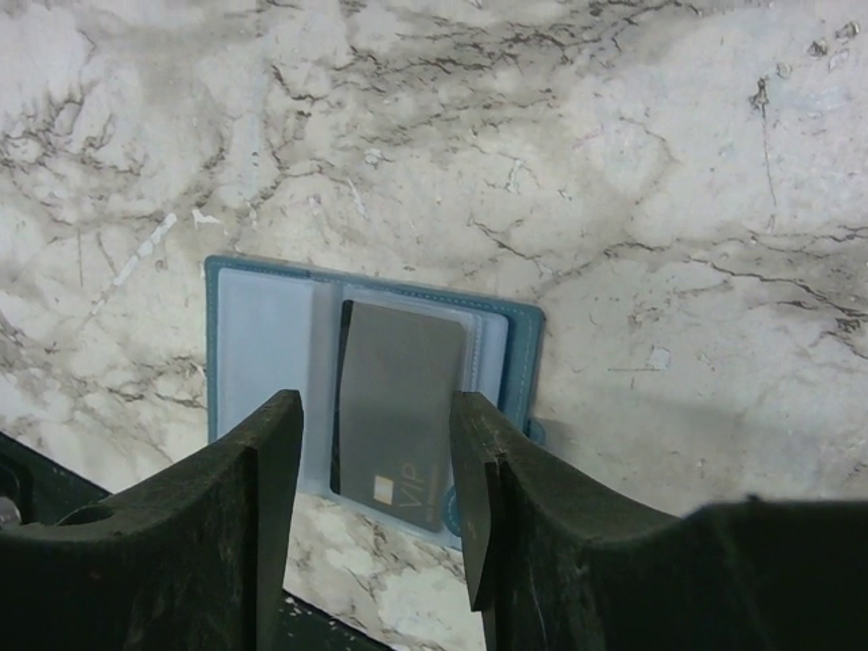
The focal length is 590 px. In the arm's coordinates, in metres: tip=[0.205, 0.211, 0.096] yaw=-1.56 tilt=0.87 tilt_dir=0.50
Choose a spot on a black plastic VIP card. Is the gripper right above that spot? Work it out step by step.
Black plastic VIP card: at (402, 346)
Where the gripper would land: (480, 356)
Error right in the image ≈ -0.031 m
Error up in the image ≈ 0.001 m
Image right, in the arm's axes = (cos(yaw), sin(yaw)) = (cos(-1.56), sin(-1.56)) = (0.011, -1.000)
Image up, in the arm's axes = (-sin(yaw), cos(yaw)) = (1.000, 0.011)
Move = error right × image right + error up × image up = -0.031 × (0.011, -1.000) + 0.001 × (1.000, 0.011) = (0.001, 0.031) m
Target = tip + move = (0.205, 0.211) + (0.001, 0.031) = (0.206, 0.242) m
Length of the move = √(0.001² + 0.031²) = 0.031 m
Lined up (within 0.02 m)? 0.031 ≥ 0.02, so no
